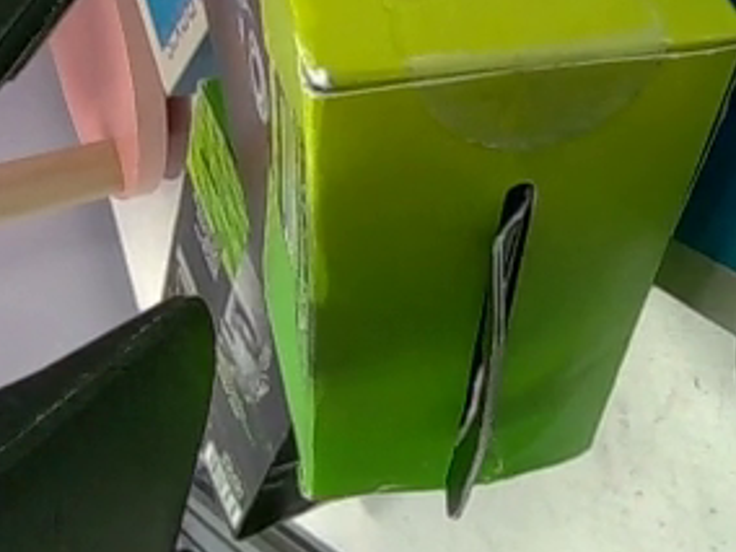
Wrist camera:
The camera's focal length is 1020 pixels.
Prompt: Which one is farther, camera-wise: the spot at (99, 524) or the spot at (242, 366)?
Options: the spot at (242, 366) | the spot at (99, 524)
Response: the spot at (242, 366)

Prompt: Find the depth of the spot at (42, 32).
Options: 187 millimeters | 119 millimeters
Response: 187 millimeters

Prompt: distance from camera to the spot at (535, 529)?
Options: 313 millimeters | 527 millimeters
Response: 313 millimeters

